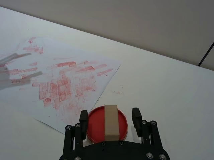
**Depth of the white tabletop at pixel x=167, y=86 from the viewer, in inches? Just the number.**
10.8

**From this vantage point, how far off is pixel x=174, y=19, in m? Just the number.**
0.316

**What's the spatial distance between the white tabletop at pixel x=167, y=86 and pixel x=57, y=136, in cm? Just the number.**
22.6

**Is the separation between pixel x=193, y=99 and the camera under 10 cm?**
nope

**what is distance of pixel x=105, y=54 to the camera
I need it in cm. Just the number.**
34.2

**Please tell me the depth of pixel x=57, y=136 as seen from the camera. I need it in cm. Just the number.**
19.0

